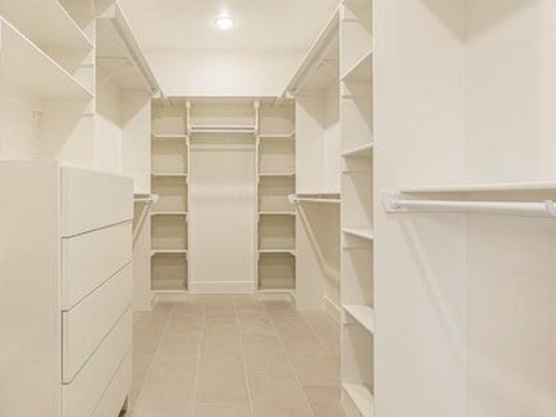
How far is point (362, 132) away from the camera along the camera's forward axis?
90.5 inches

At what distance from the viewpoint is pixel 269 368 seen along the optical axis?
276 centimetres

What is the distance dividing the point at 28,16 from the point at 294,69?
10.3 ft

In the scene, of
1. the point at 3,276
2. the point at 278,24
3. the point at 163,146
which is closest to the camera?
the point at 3,276

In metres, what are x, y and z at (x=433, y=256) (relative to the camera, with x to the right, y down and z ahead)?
(0.65, 0.20, 1.89)

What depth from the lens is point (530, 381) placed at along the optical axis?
1598mm

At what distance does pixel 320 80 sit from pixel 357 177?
1.90m

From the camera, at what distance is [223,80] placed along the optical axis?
4.40 meters

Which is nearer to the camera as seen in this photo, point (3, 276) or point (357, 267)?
point (3, 276)

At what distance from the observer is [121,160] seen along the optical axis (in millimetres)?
3991

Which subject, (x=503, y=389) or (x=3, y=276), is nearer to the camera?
(x=3, y=276)

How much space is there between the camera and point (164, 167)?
4.55m

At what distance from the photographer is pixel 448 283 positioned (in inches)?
74.8

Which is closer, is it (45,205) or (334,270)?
(45,205)

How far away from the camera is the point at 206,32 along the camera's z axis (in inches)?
154

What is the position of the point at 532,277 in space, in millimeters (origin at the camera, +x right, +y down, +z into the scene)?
(865, 236, 1575)

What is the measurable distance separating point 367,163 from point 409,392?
44.6 inches

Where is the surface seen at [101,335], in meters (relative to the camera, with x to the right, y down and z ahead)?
(-0.72, 0.51, 1.60)

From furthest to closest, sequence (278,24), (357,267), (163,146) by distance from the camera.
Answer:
(163,146) > (278,24) > (357,267)

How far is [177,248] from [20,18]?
312 cm

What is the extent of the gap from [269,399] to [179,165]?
2.93 m

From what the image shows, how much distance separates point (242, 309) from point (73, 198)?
3037mm

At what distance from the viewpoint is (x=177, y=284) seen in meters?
4.58
